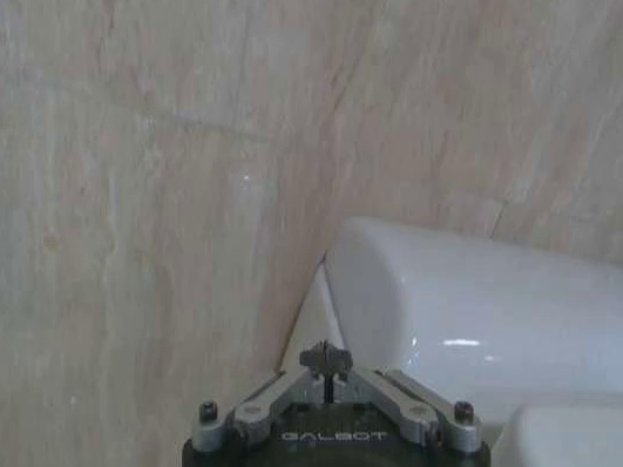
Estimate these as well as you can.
> From where this photo was taken, how far away is the surface at (164, 139) (metres)?
0.317 m.
> Find the distance between the surface at (155, 63) and the camera. Report lengths in metres.
0.294 m.
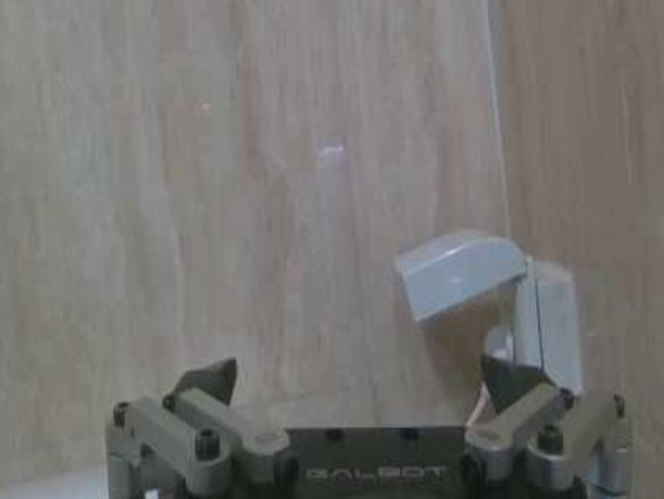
> From where this photo was taken, how far away is the surface at (296, 361) (metres)?
0.574 m.
> Find the distance between the surface at (162, 155) and the camera. Report lengths in metres.
0.586 m.
